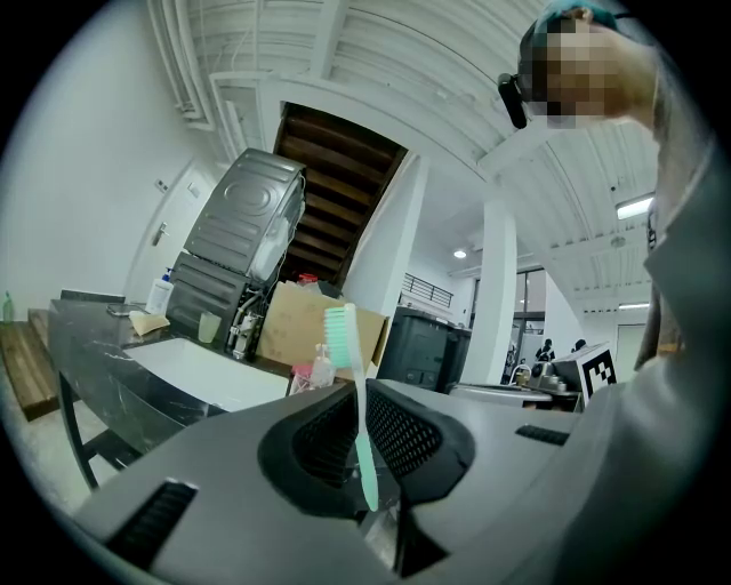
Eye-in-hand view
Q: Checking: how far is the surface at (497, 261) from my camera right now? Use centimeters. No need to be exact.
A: Approx. 123 centimeters.
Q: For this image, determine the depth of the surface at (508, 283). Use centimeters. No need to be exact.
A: Approx. 115 centimeters.
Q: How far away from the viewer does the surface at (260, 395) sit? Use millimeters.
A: Approx. 372 millimeters.
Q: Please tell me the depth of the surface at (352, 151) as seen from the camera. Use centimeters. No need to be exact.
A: Approx. 144 centimeters.
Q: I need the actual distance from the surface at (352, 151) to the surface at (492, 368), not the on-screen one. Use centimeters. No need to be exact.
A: Approx. 226 centimeters.
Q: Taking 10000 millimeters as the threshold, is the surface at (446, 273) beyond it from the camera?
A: No.
